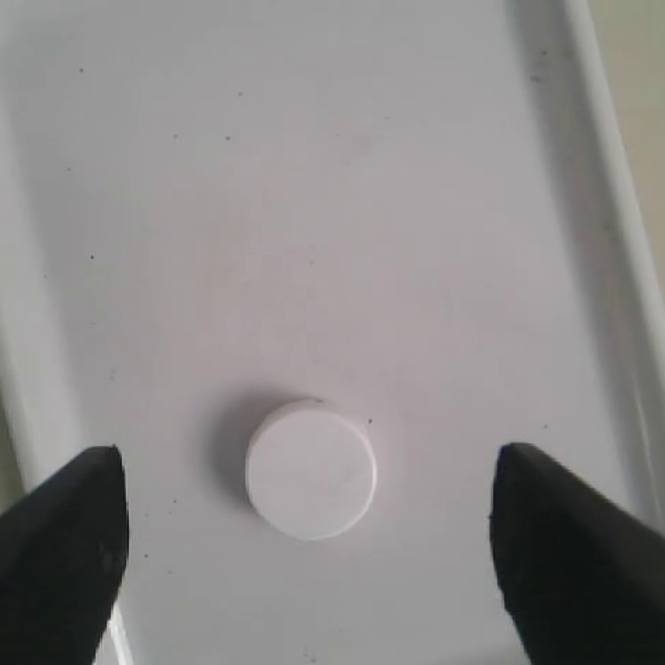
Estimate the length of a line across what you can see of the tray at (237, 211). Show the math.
Actual size ≈ 20.0 cm
Edge pixels: (1, 388), (641, 228)
Apparent size = √((641 - 1)² + (388 - 228)²) = 660 px
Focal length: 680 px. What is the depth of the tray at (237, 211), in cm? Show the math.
Depth = focal length × actual size / apparent size = 680 × 20.0 / 660 = 20.6 cm
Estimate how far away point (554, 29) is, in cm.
20.8
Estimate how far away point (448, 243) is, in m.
0.212
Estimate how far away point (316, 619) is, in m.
0.213
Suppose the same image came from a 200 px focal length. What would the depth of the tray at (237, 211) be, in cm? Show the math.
Depth = focal length × actual size / apparent size = 200 × 20.0 / 660 = 6.1 cm
